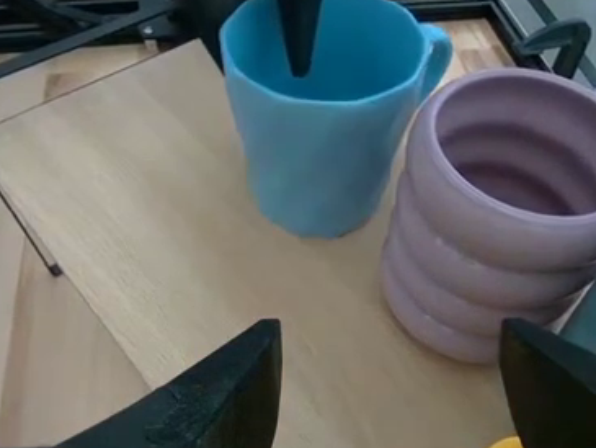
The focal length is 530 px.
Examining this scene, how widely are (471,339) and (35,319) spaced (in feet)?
1.119

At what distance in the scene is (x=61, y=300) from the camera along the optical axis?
432mm

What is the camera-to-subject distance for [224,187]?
31.0 centimetres

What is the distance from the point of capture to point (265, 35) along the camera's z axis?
25.5 cm

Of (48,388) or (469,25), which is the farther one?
(469,25)

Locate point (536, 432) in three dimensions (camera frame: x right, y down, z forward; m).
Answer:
(0.041, 0.035, 0.085)

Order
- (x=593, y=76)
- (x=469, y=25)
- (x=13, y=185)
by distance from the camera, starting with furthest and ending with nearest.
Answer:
(x=593, y=76) > (x=469, y=25) > (x=13, y=185)

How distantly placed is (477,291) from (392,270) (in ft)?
0.179

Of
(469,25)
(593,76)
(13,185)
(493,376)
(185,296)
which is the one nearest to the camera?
(493,376)

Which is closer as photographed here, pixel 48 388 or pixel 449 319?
pixel 449 319

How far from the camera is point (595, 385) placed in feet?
0.230

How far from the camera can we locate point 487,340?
0.215 m

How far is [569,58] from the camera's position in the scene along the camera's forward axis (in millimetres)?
621

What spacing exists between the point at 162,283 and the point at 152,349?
0.116 ft

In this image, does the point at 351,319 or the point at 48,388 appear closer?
the point at 351,319

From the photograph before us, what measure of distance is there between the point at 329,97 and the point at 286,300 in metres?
0.110

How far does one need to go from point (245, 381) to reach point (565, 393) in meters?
0.048

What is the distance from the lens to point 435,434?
225mm

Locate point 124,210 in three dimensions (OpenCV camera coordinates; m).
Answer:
(-0.093, -0.007, 0.300)

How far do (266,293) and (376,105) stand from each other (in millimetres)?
110

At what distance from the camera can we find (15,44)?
0.616 meters

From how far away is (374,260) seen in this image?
0.280 meters

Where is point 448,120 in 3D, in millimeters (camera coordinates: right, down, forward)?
(58, -40, 202)
